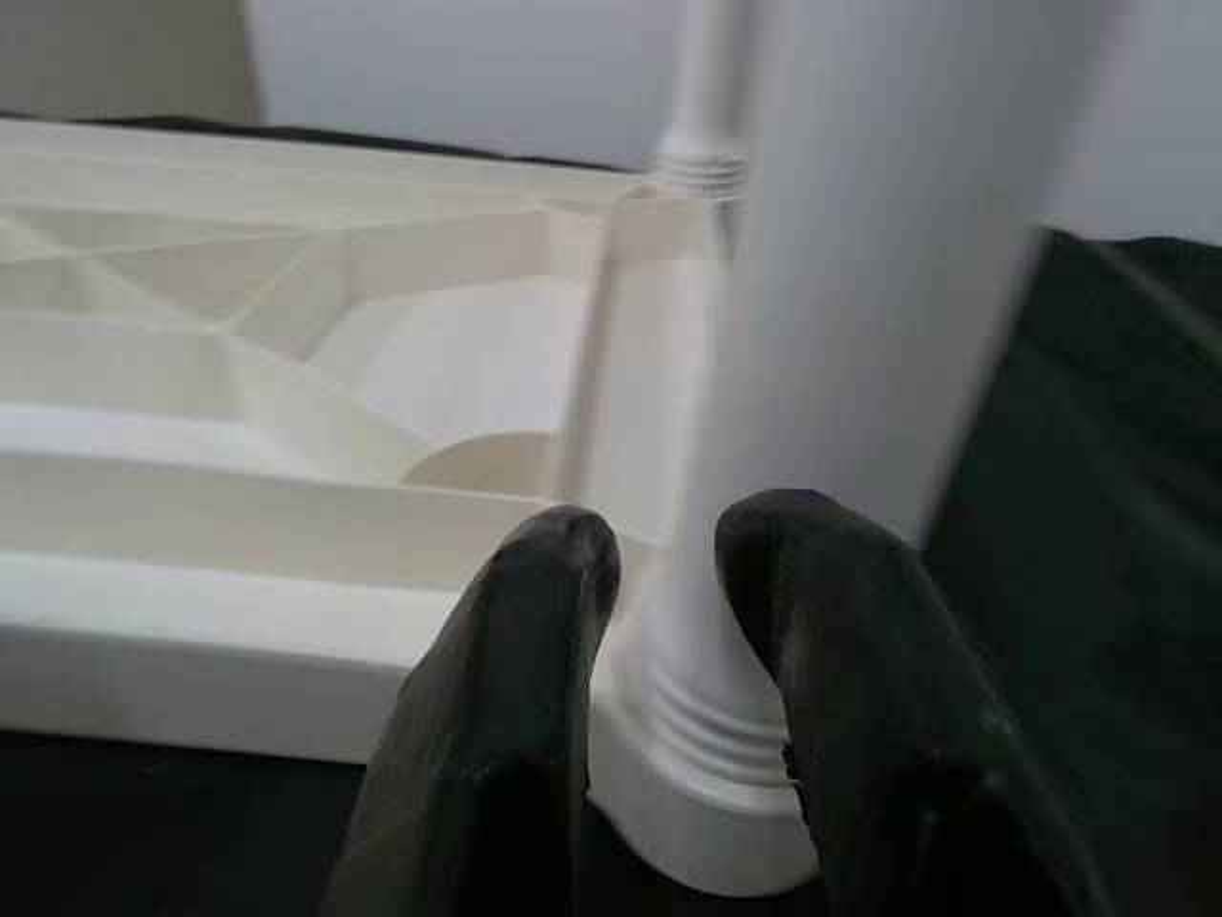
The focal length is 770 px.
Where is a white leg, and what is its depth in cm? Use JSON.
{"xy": [913, 123], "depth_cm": 7.9}
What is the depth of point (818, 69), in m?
0.082
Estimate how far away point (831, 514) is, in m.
0.086
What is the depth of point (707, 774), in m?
0.114
